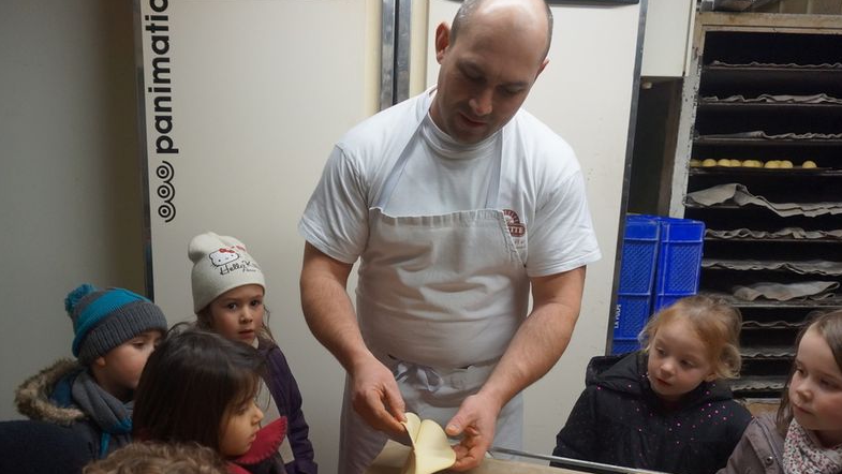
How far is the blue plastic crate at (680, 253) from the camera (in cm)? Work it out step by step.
Endpoints: (683, 218), (676, 298)
Physical size ~ 24.5 cm
Size in the image = sqrt((683 - 676)**2 + (298 - 218)**2) = 80 px
Focal length ~ 720 px
Distance from the camera = focal length * physical size / size in the image = 720 * 24.5 / 80 = 220.5 cm
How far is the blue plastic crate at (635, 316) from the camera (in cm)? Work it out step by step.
Endpoints: (632, 294), (632, 343)
Physical size ~ 15.4 cm
Size in the image = 343 - 294 = 49 px
Distance from the camera = focal length * physical size / size in the image = 720 * 15.4 / 49 = 226.3 cm
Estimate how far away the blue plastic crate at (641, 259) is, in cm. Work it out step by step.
Endpoints: (643, 215), (634, 294)
Physical size ~ 24.5 cm
Size in the image = sqrt((643 - 634)**2 + (294 - 215)**2) = 80 px
Distance from the camera = focal length * physical size / size in the image = 720 * 24.5 / 80 = 220.5 cm
